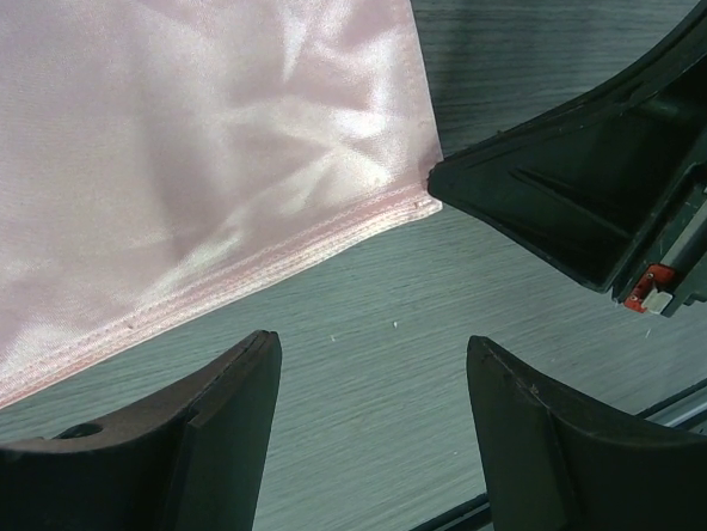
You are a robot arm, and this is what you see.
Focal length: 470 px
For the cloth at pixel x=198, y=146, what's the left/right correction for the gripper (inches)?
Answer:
2.3 in left
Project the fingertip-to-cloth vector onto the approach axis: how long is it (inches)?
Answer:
2.3 in
